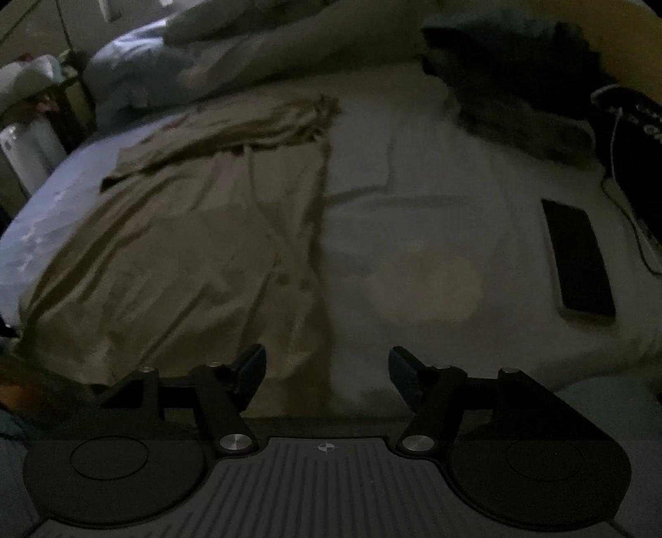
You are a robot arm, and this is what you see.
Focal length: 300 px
Estimate the camera's range to pixel (391, 418). Write numbers in words.
Answer: two hundred millimetres
Would you say pixel (306, 260) lies more than 700 millimetres from where the camera is?
Answer: no
Estimate how far from the lens pixel (282, 26) is. Write numbers in words.
Answer: six hundred fifty-one millimetres
Figure out the depth difference between pixel (430, 49) and the closer pixel (283, 232)
Write numbers in words.
Answer: seventy millimetres
Estimate the camera's range to pixel (120, 56). Write numbers in words.
Answer: six hundred eighty-nine millimetres
